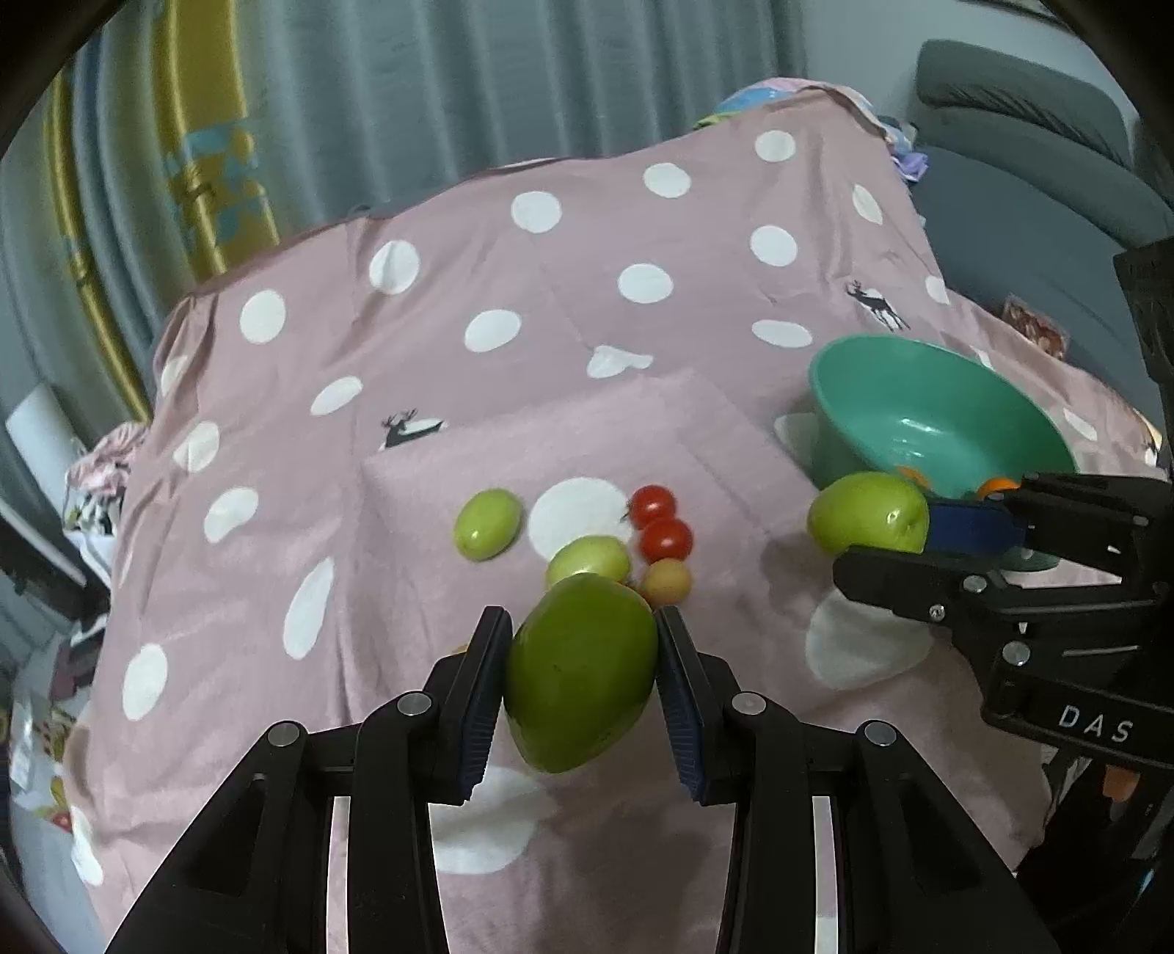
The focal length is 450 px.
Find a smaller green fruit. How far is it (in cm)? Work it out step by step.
Location: (486, 525)
Edges: (465, 556), (510, 493)
Size in the image = sqrt((510 - 465)^2 + (556 - 493)^2) = 77 px
Physical size ≈ 4.8 cm
Distance from the camera = focal length * physical size / size in the image = 450 * 4.8 / 77 = 28.1 cm
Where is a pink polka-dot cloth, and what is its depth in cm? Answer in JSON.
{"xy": [569, 336], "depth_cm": 47.2}
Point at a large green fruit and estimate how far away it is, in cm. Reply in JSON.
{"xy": [580, 671], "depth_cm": 9.2}
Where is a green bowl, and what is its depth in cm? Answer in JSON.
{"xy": [894, 402], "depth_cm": 29.5}
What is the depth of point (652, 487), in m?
0.274
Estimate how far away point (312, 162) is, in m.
0.590
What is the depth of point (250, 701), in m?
0.208
